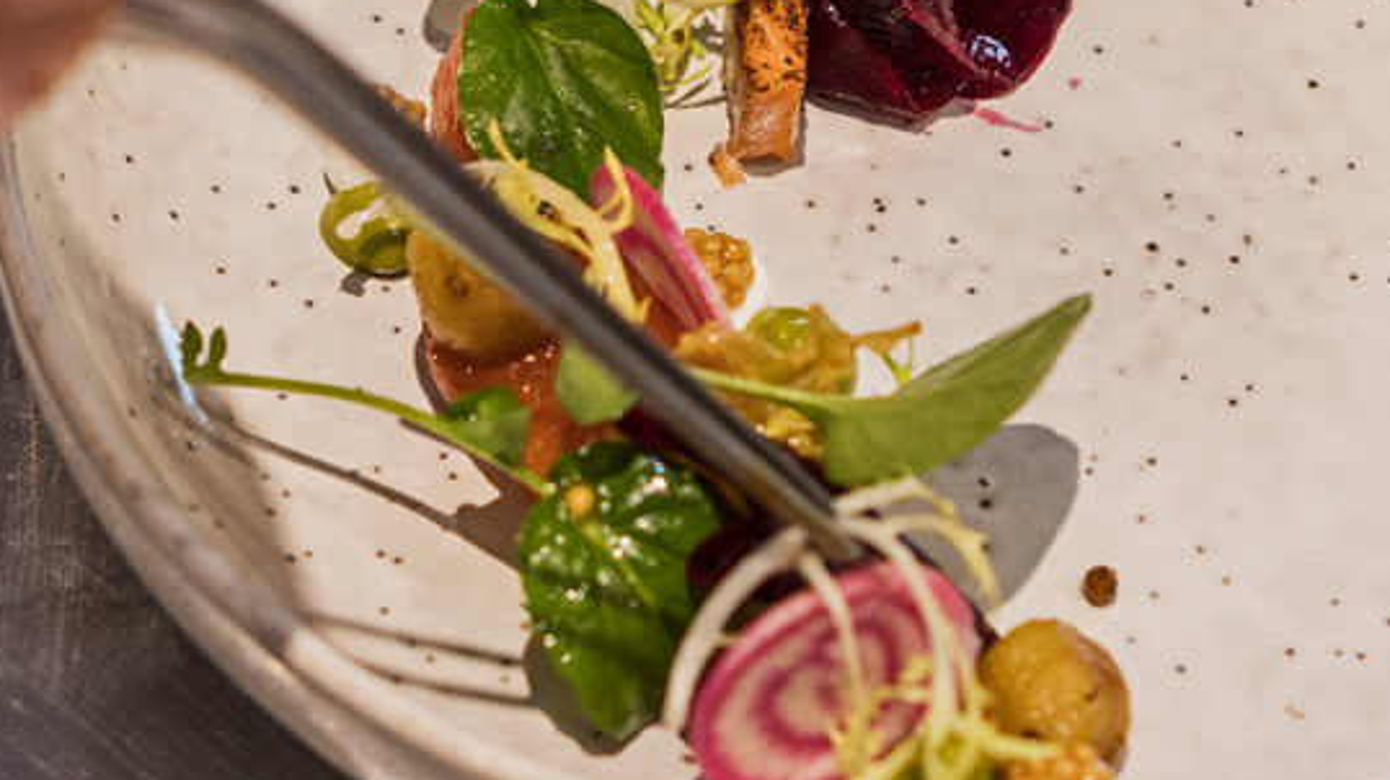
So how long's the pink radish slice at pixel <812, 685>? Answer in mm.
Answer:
36mm.
